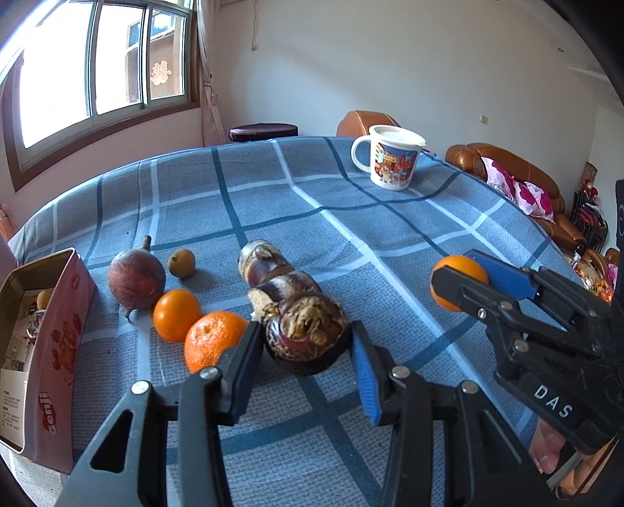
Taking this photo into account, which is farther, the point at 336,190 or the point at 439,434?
the point at 336,190

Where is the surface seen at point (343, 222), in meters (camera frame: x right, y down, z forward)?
(0.043, -0.050, 0.264)

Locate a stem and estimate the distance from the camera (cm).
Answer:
(146, 243), 16.8 cm

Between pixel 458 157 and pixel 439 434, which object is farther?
pixel 458 157

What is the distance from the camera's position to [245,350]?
0.295 feet

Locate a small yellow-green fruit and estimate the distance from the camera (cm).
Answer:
(182, 262), 18.8 cm

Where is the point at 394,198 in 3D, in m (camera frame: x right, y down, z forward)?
(0.141, -0.108, 0.349)

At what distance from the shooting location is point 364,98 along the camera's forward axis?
1.837m

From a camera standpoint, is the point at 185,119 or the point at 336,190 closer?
the point at 336,190

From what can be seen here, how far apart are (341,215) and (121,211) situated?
1.039 feet

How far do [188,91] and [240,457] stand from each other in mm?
2416

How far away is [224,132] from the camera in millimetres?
2020

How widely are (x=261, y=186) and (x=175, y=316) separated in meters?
0.255

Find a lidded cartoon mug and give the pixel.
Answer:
(390, 161)

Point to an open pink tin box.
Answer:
[51, 351]

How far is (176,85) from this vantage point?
140.3 cm

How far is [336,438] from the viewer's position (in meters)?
0.107

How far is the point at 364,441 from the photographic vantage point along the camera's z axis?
10.6 cm

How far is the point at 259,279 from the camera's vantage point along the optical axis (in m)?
0.164

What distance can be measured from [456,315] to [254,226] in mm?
227

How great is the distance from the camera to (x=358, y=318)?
0.174m
